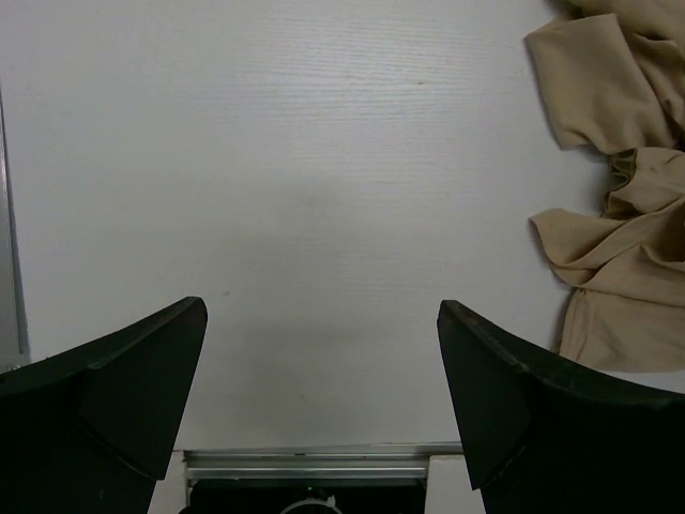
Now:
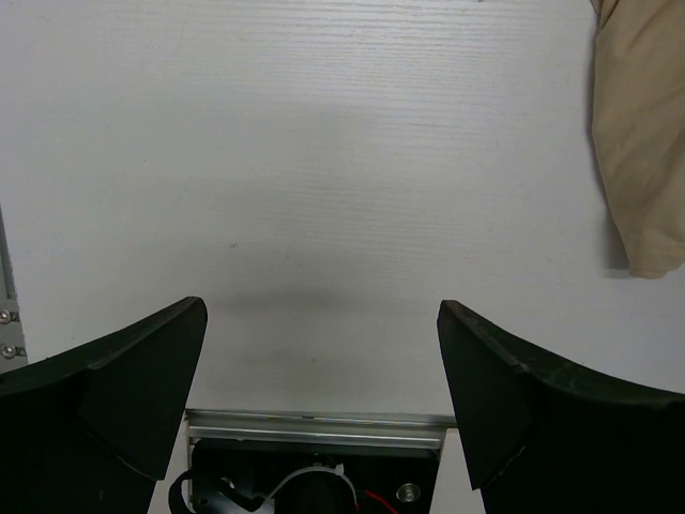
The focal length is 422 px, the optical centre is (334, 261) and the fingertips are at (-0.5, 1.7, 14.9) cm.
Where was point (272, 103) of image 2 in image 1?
[255, 171]
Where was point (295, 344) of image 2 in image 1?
[285, 381]
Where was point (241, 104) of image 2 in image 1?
[229, 173]
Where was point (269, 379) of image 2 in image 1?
[261, 417]
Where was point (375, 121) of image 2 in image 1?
[344, 182]
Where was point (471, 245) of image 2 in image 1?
[434, 282]
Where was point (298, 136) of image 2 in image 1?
[279, 197]
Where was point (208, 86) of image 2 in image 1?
[200, 159]
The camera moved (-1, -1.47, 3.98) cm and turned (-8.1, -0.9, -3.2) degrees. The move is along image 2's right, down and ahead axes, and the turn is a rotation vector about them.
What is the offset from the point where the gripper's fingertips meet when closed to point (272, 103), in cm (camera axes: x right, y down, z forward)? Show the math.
Same point in image 1: (255, 171)
Lens distortion: small
With the camera's turn undone = (255, 171) rotated by (8.1, 0.9, 3.2) degrees = (266, 102)
Shift in x = 266 - 272 = -6 px, too small to triangulate
Estimated depth: about 26.4 cm
Right of the camera = (x - centre x) * depth / focal length = (272 - 334) * 26.4 / 422 = -3.9 cm
Down from the camera = (y - centre y) * depth / focal length = (103 - 261) * 26.4 / 422 = -9.9 cm
From the fingertips = (right, down, depth) - fingertips = (-3.9, -9.9, 26.4) - (-0.5, 1.7, 14.9) = (-3.4, -11.6, 11.5) cm
Between the fingers? no
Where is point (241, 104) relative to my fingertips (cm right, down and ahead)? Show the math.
Same point in image 1: (229, 173)
Lens distortion: small
With the camera's turn undone = (229, 173) rotated by (8.1, 0.9, 3.2) degrees = (239, 103)
Shift in x = 239 - 241 = -2 px, too small to triangulate
Estimated depth: about 26.3 cm
Right of the camera = (x - centre x) * depth / focal length = (241 - 334) * 26.3 / 422 = -5.8 cm
Down from the camera = (y - centre y) * depth / focal length = (104 - 261) * 26.3 / 422 = -9.8 cm
From the fingertips = (right, down, depth) - fingertips = (-5.8, -9.8, 26.3) - (-0.5, 1.7, 14.9) = (-5.3, -11.5, 11.4) cm
Between the fingers? no
